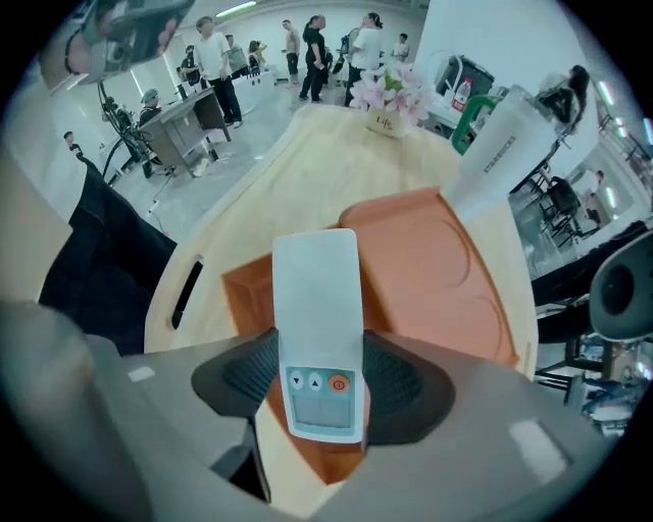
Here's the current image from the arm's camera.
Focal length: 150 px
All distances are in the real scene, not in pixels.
(1) How long would a straight line from the spot at pixel (292, 274) to the spot at pixel (294, 125) be? A rough figure will do.
Solution: Approx. 18 in
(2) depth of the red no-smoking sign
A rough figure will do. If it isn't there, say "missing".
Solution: missing
(3) From the spot at pixel (197, 260), how far is the white remote control near (317, 307)? A rough figure will do. If it isn't there, say "missing".
Solution: Approx. 9 in
